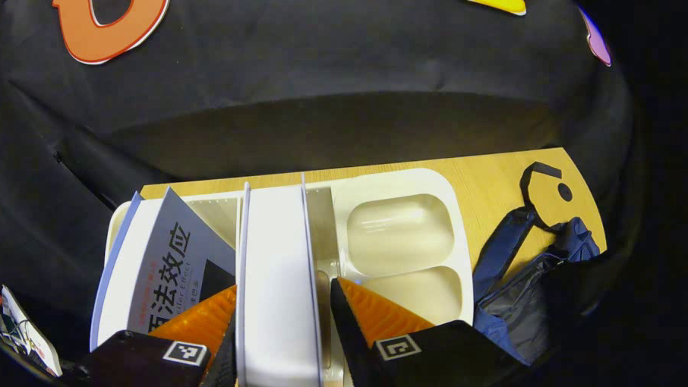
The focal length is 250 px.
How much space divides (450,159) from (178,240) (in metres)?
0.487

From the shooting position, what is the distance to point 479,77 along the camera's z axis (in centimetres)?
29.1

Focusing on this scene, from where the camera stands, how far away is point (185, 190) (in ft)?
1.277

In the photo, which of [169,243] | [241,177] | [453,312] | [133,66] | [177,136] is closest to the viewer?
[169,243]

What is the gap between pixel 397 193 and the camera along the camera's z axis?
20.1 cm

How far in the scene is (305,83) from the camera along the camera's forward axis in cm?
29.6

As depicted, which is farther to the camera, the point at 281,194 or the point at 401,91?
the point at 401,91

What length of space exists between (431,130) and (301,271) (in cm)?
36.6

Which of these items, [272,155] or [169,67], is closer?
[169,67]

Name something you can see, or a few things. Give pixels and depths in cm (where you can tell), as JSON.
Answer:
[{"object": "white-covered upright book", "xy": [279, 297], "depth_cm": 9.5}, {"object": "cream plastic desk organiser bookshelf", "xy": [408, 236]}, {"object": "grey-covered book", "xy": [172, 266], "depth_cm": 10.8}, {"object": "pale wooden table", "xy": [491, 183], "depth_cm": 42.3}, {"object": "navy fabric schoolbag", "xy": [529, 281]}]

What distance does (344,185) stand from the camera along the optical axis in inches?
7.94

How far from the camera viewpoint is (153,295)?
84mm

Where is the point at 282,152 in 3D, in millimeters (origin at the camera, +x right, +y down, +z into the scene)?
(-104, -80, 399)

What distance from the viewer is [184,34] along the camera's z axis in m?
0.199

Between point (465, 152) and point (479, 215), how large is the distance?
15.4 cm

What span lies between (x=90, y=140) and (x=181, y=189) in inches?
11.39

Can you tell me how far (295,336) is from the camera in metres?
0.084

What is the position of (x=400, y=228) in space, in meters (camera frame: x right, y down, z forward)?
(0.049, 0.034, 0.202)
